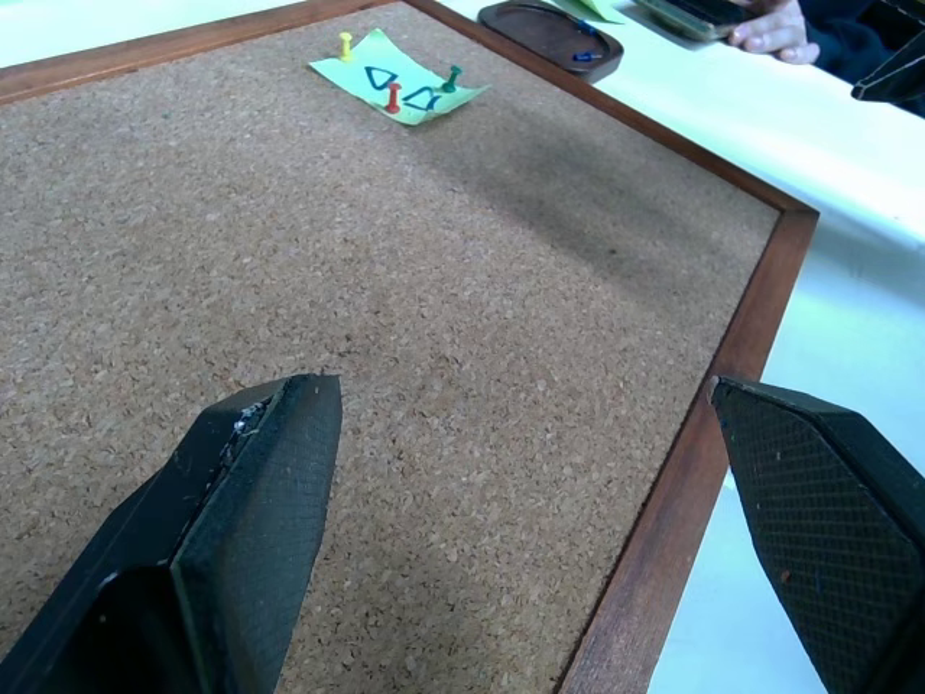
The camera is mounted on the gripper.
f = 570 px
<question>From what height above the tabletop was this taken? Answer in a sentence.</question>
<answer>It's 14 centimetres up.</answer>
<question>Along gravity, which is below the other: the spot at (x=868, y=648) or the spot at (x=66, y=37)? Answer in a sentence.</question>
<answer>It's the spot at (x=66, y=37).</answer>
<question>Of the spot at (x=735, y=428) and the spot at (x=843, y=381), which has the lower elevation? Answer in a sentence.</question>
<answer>It's the spot at (x=843, y=381).</answer>
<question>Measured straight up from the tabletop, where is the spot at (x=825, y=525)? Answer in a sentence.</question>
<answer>Its height is 9 centimetres.</answer>
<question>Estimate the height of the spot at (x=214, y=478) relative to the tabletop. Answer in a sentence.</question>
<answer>It's 8 centimetres up.</answer>
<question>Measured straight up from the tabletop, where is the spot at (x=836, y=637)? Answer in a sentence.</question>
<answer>Its height is 8 centimetres.</answer>
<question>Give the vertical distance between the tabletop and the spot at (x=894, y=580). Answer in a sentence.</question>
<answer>Its height is 10 centimetres.</answer>
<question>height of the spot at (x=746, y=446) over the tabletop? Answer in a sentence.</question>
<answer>It's 8 centimetres up.</answer>
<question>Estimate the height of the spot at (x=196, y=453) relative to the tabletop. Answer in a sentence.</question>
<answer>Its height is 8 centimetres.</answer>
